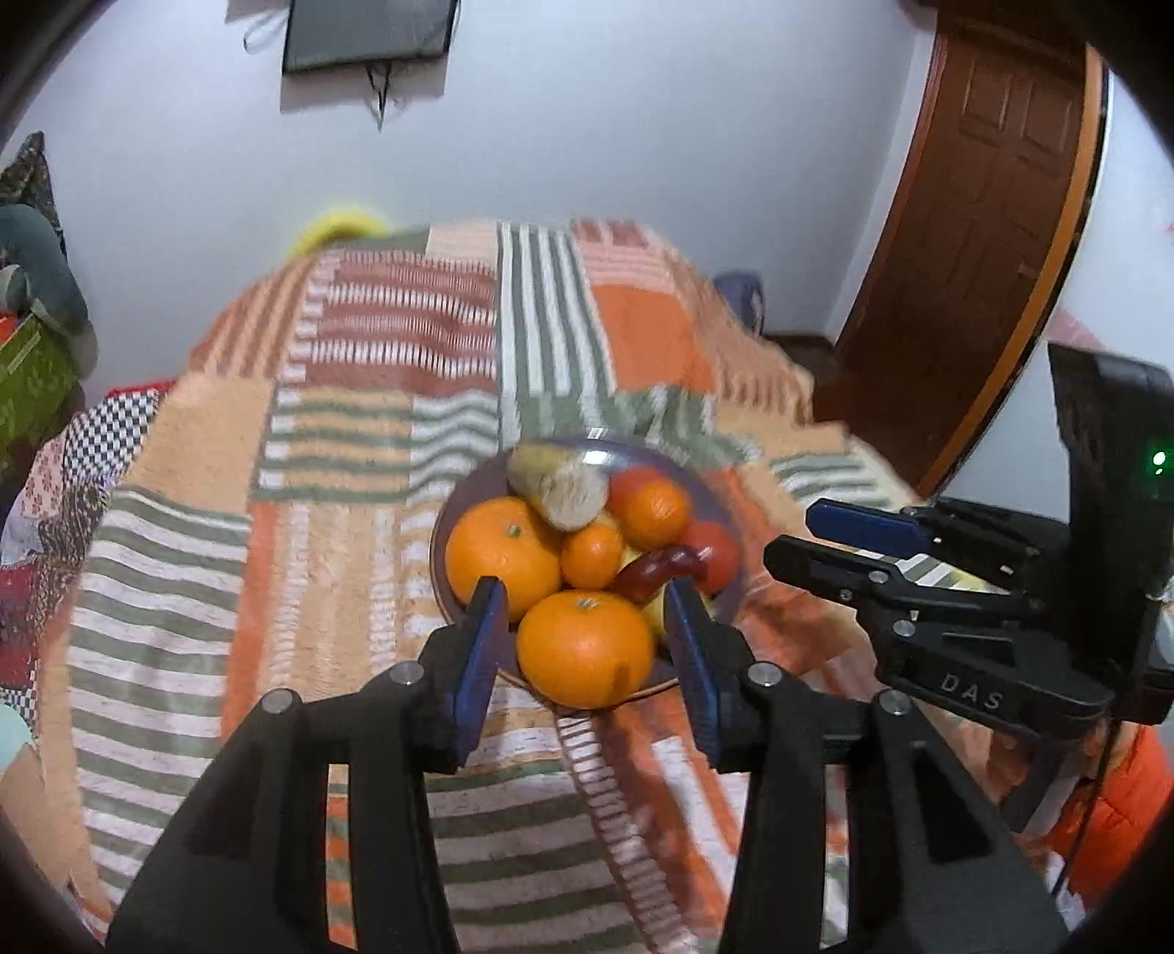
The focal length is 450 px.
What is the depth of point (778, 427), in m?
0.47
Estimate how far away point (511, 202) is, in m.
1.07
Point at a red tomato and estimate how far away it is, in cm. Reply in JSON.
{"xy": [715, 544], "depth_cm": 24.8}
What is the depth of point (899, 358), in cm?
166.7
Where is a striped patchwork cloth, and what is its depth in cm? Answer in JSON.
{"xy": [258, 551], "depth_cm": 23.9}
